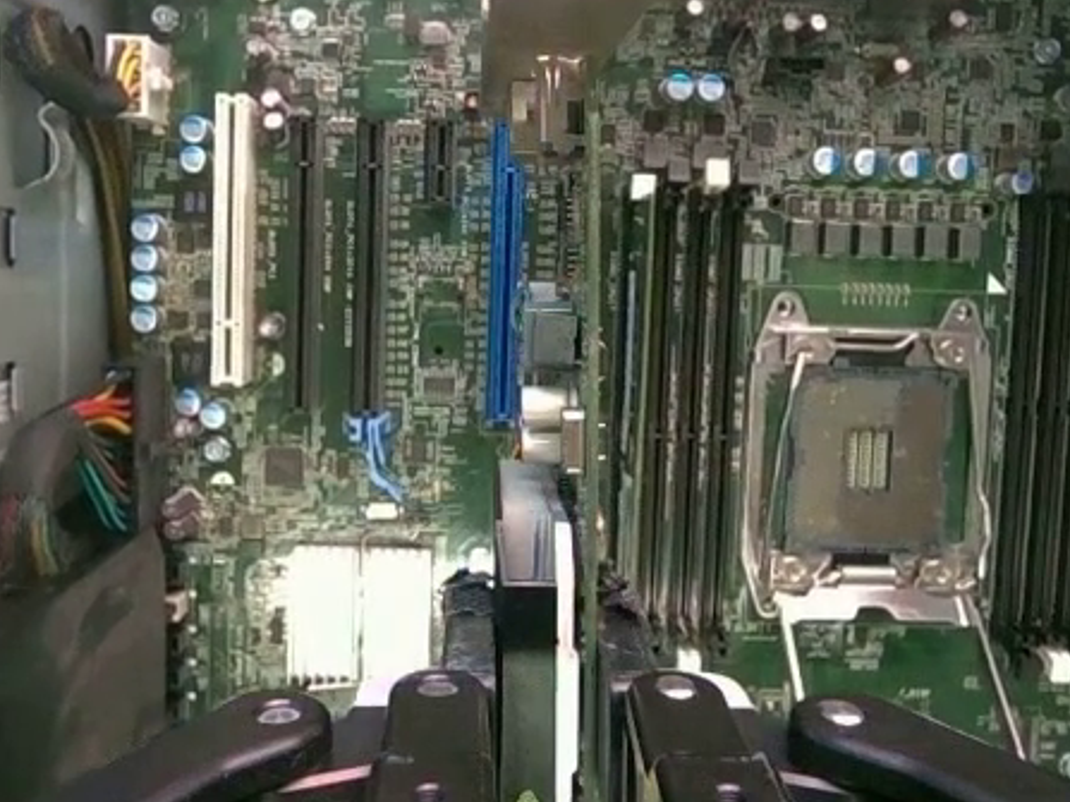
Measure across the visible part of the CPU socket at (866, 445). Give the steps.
Actual size ≈ 7.9 cm
Opposite edges: (864, 582), (869, 328)
Apparent size = sqrt((869 - 864)^2 + (582 - 328)^2) = 254 px
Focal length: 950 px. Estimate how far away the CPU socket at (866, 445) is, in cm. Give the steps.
Depth = focal length * actual size / apparent size = 950 * 7.9 / 254 = 29.5 cm
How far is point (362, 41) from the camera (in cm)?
28.6
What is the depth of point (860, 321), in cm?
29.2
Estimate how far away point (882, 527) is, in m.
0.29
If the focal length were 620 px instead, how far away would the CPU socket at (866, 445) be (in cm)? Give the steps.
Depth = focal length * actual size / apparent size = 620 * 7.9 / 254 = 19.3 cm
